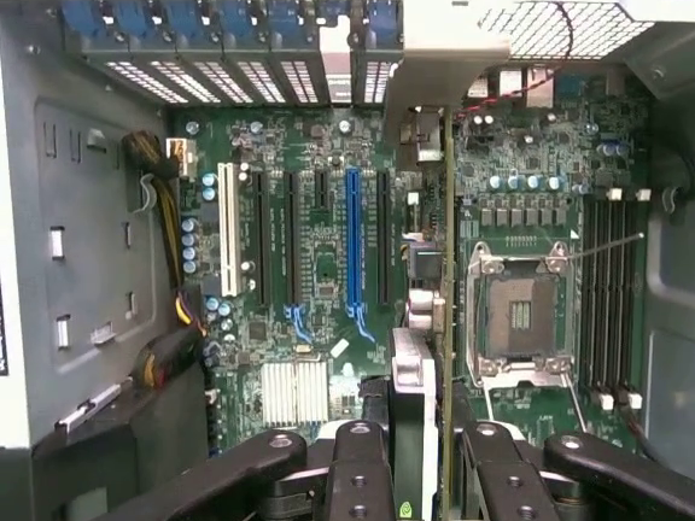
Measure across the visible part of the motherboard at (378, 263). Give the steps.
Actual size ≈ 31.6 cm
Edge pixels: (184, 268), (643, 258)
Size in the image = √((643 − 184)² + (268 − 258)²) = 459 px
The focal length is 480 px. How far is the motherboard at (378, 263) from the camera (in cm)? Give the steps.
Depth = focal length × actual size ÷ size in the image = 480 × 31.6 ÷ 459 = 33.0 cm
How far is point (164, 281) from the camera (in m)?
0.305
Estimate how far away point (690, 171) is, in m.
0.289
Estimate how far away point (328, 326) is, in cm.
32.6
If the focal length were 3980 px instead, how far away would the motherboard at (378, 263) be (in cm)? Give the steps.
Depth = focal length × actual size ÷ size in the image = 3980 × 31.6 ÷ 459 = 274.0 cm
